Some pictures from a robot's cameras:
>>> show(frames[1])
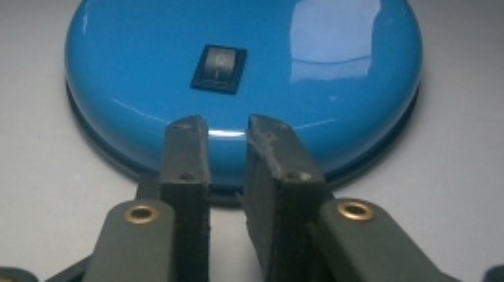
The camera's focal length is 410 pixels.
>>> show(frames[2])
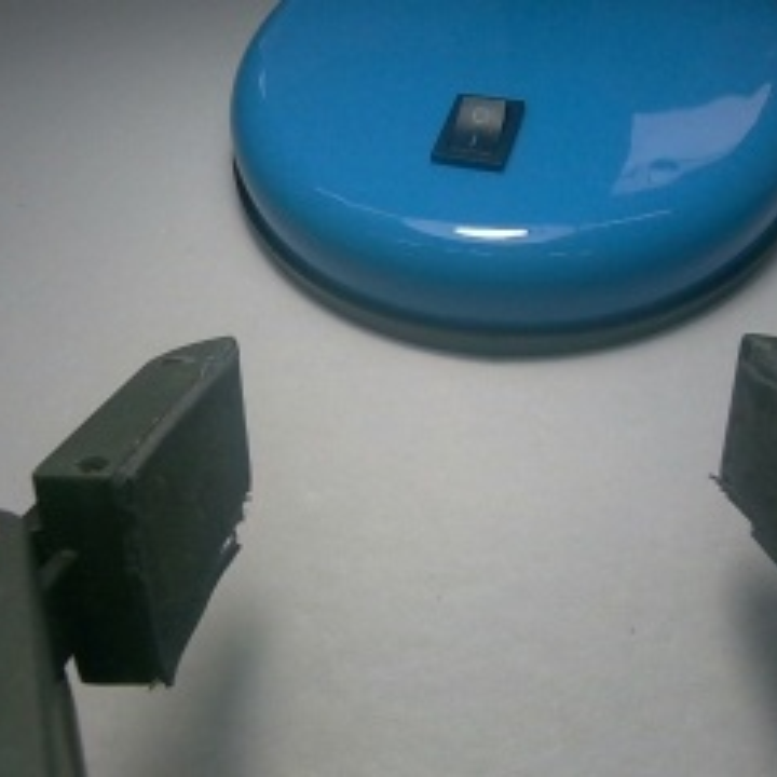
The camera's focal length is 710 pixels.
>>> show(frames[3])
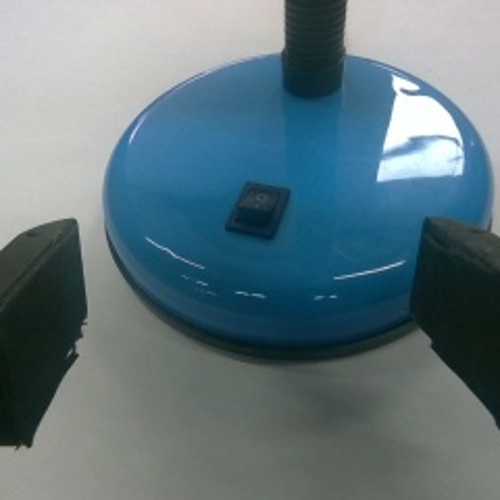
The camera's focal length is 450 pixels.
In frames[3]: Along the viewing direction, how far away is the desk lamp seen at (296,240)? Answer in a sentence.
It's about 13.7 centimeters away.
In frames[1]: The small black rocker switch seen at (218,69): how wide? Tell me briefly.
1.5 centimeters
